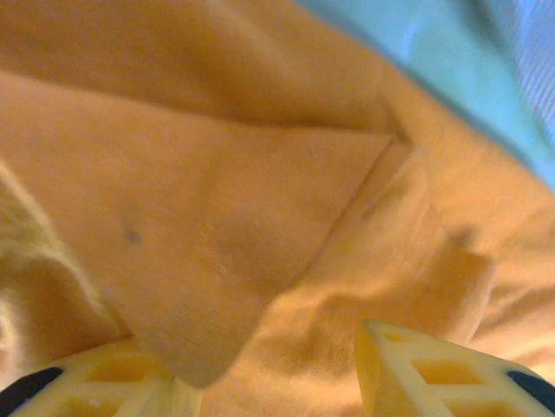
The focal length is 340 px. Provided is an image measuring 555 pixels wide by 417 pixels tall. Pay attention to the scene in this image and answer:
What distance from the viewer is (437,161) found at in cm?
11.6

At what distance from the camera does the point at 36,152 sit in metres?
0.07

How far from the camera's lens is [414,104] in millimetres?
107

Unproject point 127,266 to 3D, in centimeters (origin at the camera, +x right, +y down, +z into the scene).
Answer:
(-3.1, 1.2, 7.0)

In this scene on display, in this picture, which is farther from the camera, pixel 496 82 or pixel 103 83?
pixel 496 82

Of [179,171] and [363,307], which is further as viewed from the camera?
[363,307]

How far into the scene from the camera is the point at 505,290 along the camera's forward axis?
15.3 cm

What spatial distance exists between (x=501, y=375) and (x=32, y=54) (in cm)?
10.8

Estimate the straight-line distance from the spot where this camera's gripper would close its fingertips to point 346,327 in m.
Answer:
0.03

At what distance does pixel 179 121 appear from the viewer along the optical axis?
0.08 meters

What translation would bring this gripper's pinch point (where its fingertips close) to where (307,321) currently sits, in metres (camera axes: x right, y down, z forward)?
(0.009, 0.007, 0.014)

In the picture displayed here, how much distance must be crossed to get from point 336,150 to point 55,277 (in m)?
0.07

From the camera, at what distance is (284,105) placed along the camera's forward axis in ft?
0.30

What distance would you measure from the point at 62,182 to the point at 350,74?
0.08 m

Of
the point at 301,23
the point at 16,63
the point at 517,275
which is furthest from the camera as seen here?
the point at 517,275

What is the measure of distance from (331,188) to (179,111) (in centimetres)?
4.3

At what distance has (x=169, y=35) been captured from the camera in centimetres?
7.6

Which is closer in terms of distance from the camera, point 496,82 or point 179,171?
point 179,171

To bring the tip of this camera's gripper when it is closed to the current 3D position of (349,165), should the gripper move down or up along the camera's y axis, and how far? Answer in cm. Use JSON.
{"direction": "up", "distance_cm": 4.2}

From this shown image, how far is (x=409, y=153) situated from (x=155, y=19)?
0.254 feet

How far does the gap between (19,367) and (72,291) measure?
0.072 feet

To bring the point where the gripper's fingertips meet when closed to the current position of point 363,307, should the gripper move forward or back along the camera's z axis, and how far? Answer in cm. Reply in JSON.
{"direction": "forward", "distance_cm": 2.4}

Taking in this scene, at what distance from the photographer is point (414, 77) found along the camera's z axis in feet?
0.34

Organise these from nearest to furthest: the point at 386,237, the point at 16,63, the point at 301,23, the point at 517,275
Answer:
the point at 16,63
the point at 301,23
the point at 386,237
the point at 517,275

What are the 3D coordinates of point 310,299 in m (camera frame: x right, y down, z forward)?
(0.010, 0.028, 0.107)

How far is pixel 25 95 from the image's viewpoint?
66mm

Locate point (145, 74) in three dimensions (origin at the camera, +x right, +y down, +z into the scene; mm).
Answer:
(-30, -30, 76)
